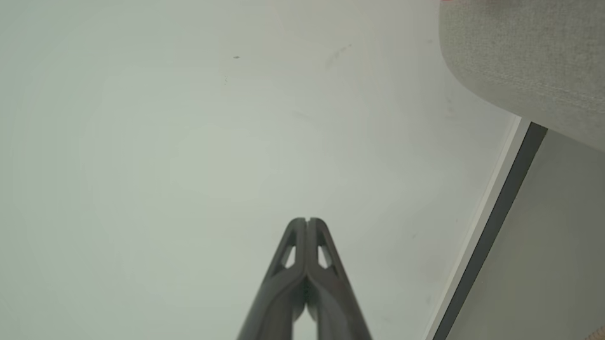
What's nearer the camera in this picture, the surface at [53, 315] or the surface at [244, 117]? The surface at [244, 117].
The surface at [336, 42] or the surface at [415, 278], farther from camera? The surface at [415, 278].
How far into the scene is the surface at [414, 114], counting from the camera? Approx. 57.6 cm.
Find the distance between the surface at [190, 297] and the camera. Approx. 74.2 cm.
